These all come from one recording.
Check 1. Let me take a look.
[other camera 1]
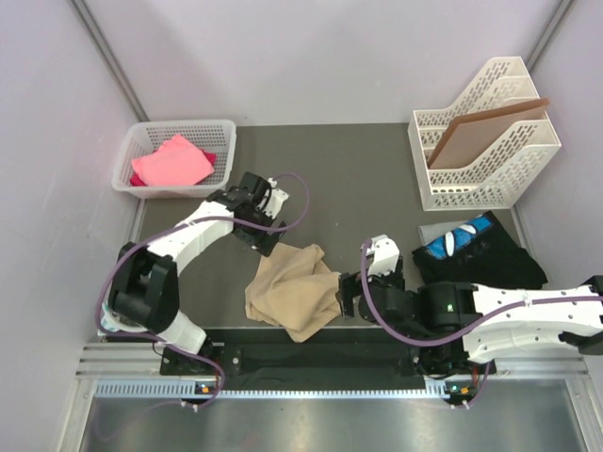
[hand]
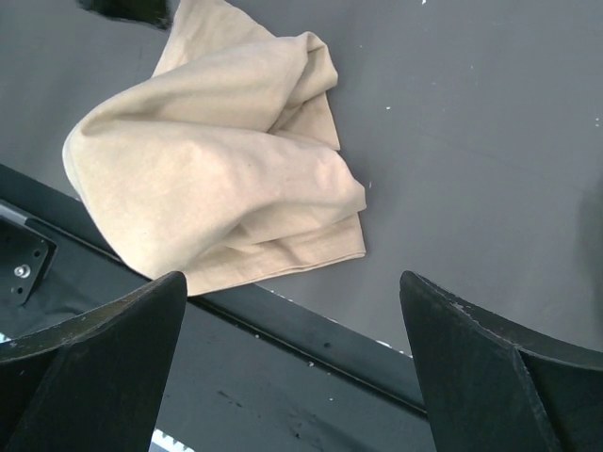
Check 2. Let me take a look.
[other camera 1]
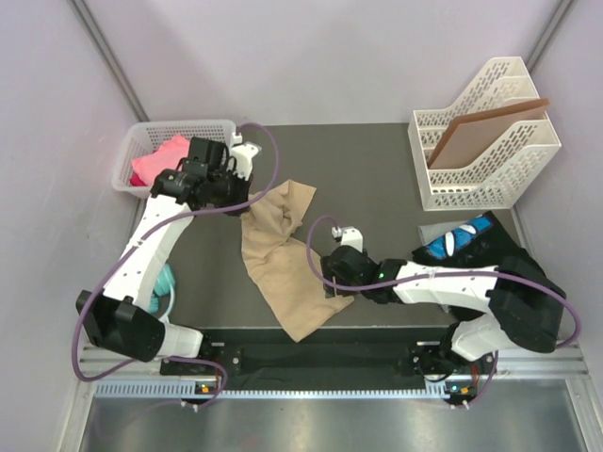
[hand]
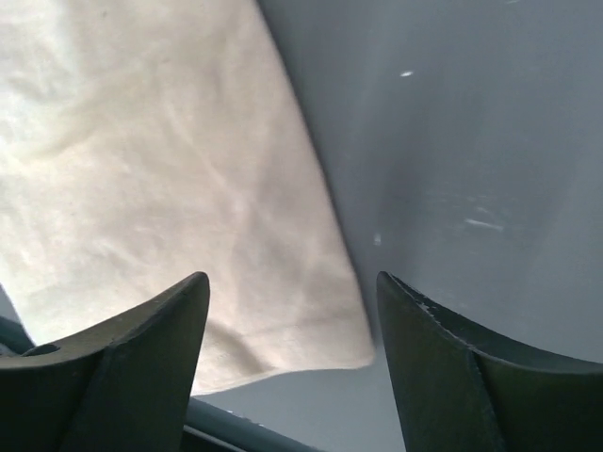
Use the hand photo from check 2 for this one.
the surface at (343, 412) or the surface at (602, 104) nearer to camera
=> The surface at (602, 104)
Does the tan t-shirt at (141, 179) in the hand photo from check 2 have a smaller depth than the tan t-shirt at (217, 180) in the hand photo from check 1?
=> Yep
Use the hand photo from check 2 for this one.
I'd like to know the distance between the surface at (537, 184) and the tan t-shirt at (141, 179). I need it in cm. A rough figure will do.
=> 18cm
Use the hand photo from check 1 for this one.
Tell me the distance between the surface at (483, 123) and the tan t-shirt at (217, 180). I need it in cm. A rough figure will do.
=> 23cm
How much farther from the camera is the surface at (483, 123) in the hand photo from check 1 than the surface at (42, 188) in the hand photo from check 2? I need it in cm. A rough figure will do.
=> 12cm
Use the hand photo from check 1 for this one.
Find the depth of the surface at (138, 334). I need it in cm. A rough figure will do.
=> 10cm
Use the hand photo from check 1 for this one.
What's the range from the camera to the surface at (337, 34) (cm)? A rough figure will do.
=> 35cm
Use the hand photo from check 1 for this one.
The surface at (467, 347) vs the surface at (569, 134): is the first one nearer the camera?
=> Yep
